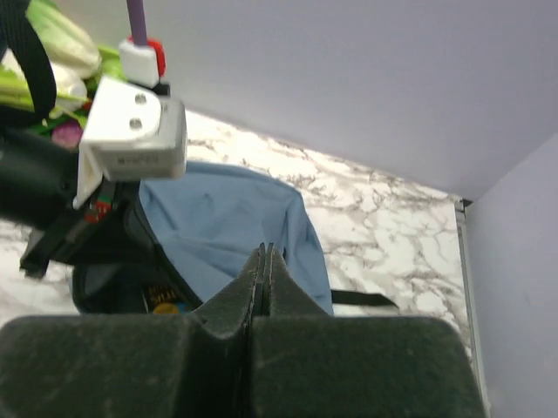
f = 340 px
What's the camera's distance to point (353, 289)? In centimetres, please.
Roughly 57.5 cm from the viewpoint.

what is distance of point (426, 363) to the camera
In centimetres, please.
Close to 3.1 cm.

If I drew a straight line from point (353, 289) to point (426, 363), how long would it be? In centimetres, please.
Somewhere around 56.7 cm.

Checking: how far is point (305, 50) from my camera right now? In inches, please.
About 21.9 in.

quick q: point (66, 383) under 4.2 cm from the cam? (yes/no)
yes

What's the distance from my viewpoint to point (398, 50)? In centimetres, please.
The camera is 52.5 cm from point (398, 50).

